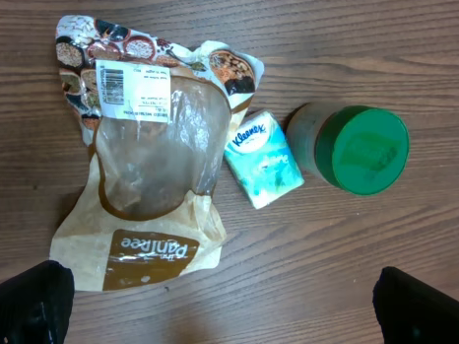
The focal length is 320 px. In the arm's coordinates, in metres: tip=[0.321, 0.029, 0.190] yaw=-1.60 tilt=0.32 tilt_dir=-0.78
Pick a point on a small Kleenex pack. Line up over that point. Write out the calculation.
Small Kleenex pack: at (257, 153)
Where the gripper would land: (174, 165)
Error right in the image: about 0.072 m
Error up in the image: about 0.005 m
Image right, in the arm's axes = (cos(yaw), sin(yaw)) = (cos(-1.60), sin(-1.60)) = (-0.029, -1.000)
Image up, in the arm's axes = (-sin(yaw), cos(yaw)) = (1.000, -0.029)
Move = error right * image right + error up * image up = 0.072 * (-0.029, -1.000) + 0.005 * (1.000, -0.029) = (0.003, -0.072) m
New position = tip + move = (0.321, 0.029) + (0.003, -0.072) = (0.324, -0.043) m
Distance to move = sqrt(0.003^2 + (-0.072)^2) = 0.072 m
Lined up before the move (within 0.02 m)? 0.072 >= 0.02, so no
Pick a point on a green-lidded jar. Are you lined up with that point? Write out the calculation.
Green-lidded jar: at (350, 143)
Where the gripper would land: (174, 165)
Error right in the image: about 0.122 m
Error up in the image: about 0.021 m
Image right, in the arm's axes = (cos(yaw), sin(yaw)) = (cos(-1.60), sin(-1.60)) = (-0.029, -1.000)
Image up, in the arm's axes = (-sin(yaw), cos(yaw)) = (1.000, -0.029)
Move = error right * image right + error up * image up = 0.122 * (-0.029, -1.000) + 0.021 * (1.000, -0.029) = (0.017, -0.123) m
New position = tip + move = (0.321, 0.029) + (0.017, -0.123) = (0.338, -0.094) m
Distance to move = sqrt(0.017^2 + (-0.123)^2) = 0.124 m
Lined up (within 0.02 m)? 0.124 >= 0.02, so no
